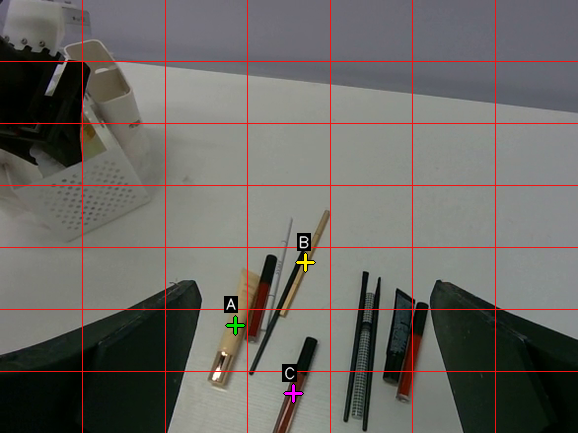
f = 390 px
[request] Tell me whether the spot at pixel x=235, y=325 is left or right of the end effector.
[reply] Left.
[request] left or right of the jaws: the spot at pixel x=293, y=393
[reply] Left.
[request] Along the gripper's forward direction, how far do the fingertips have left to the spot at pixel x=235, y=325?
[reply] ~11.1 cm.
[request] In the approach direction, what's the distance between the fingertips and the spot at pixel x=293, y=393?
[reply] ~4.7 cm.
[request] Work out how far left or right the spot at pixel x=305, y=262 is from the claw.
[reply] Left: 0.9 cm.
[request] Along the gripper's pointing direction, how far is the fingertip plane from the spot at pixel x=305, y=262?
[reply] ~19.3 cm.
